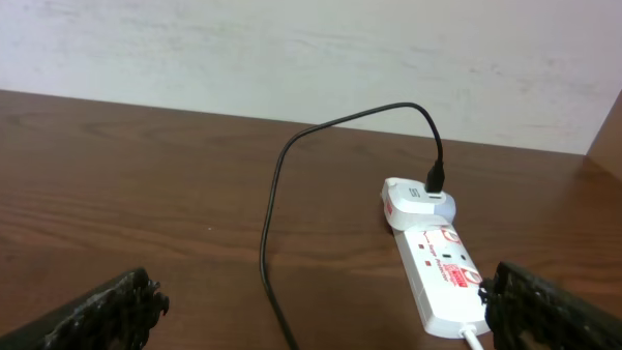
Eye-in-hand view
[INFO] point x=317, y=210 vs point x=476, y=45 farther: point x=476, y=45
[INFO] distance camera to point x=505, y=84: 58 centimetres
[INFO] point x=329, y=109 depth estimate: 60 centimetres
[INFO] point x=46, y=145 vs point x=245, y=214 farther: point x=46, y=145
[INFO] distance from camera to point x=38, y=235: 32 centimetres
